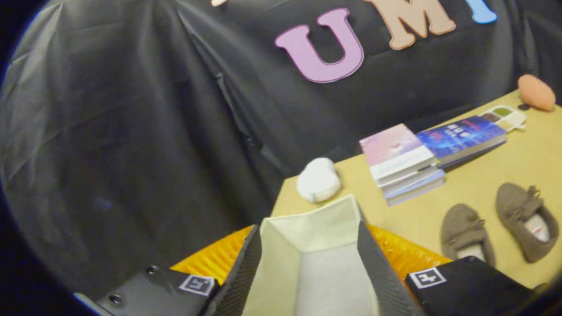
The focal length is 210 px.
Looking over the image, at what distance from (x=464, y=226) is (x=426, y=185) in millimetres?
167

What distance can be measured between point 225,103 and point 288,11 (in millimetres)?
521

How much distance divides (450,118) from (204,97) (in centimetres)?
107.0

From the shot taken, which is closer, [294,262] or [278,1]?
[294,262]

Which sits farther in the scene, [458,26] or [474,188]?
[458,26]

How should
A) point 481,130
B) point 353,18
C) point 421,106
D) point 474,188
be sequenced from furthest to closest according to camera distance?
point 421,106 → point 353,18 → point 481,130 → point 474,188

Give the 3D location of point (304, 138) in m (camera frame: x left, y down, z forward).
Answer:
(-0.104, -0.097, 0.920)

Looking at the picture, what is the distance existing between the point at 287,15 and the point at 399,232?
89.9cm

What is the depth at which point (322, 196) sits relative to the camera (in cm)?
61.2

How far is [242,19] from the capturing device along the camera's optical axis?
2.266ft

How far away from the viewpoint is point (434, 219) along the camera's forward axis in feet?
1.13

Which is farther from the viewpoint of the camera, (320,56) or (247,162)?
(247,162)

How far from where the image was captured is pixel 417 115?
0.73 meters

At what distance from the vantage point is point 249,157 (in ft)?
3.04

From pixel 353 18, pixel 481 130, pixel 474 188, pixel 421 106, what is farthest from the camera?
pixel 421 106

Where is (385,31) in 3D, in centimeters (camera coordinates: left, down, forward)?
(-37.7, -54.9, 58.5)

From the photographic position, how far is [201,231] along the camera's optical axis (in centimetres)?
68.1

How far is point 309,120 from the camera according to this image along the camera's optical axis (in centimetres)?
87.1

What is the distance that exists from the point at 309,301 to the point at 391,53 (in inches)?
36.11

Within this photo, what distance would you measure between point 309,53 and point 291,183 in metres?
0.60

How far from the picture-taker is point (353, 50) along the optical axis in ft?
2.19

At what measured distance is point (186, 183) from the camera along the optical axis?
27.53 inches

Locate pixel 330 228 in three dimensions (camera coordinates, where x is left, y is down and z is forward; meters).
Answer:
(-0.095, 0.164, 0.392)
